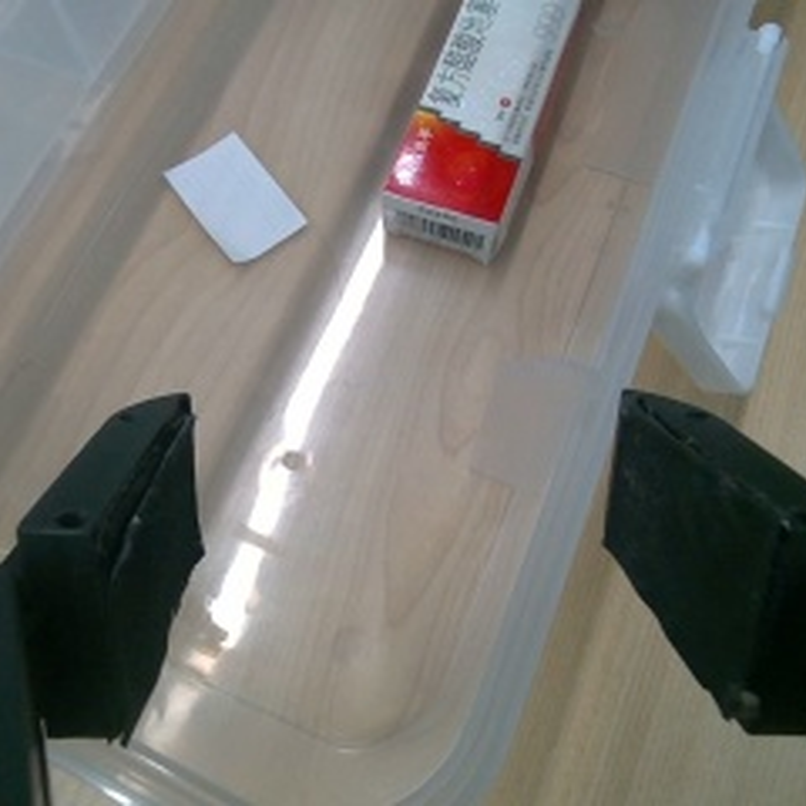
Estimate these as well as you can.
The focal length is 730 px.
Which side of the image should the white paper slip move toward to become horizontally centred?
right

Would the gripper, opening to 20 mm, be too small for the white paper slip? True or false?
True

